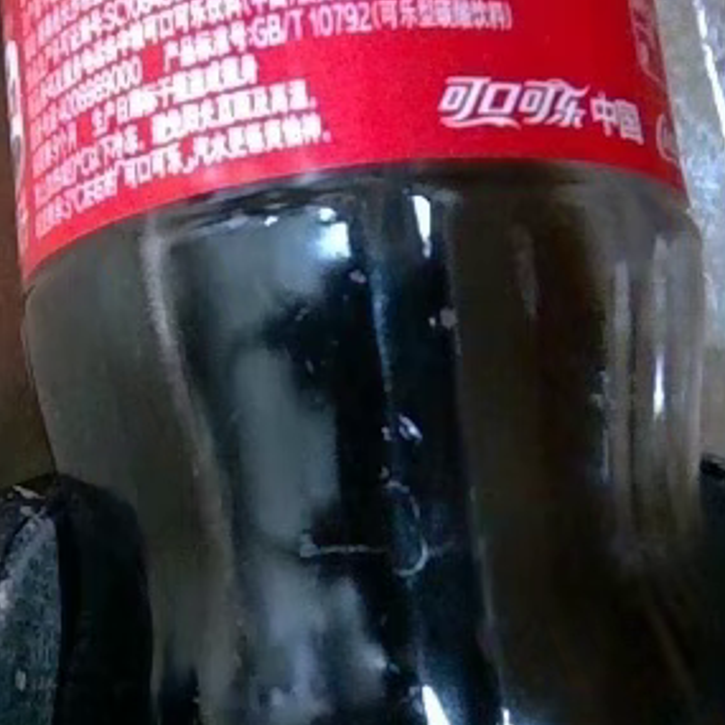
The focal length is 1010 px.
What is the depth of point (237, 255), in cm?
7.7
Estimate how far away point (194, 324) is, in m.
0.079
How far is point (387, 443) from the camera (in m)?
0.077
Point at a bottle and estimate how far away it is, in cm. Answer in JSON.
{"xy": [359, 248], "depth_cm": 7.6}
